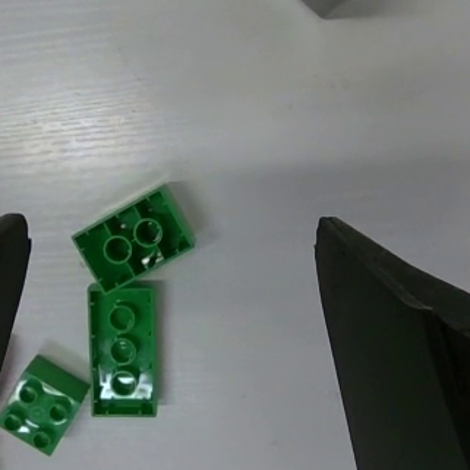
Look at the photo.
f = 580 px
After a horizontal flip of this photo, the small green brick near (37, 416) would be on which side of the gripper: right or left?
Answer: Right.
Which way would a fan aimed from the small green brick near (37, 416) at the green lego near (144, 235) push the air, right or left as seen by the camera?
Answer: Right.
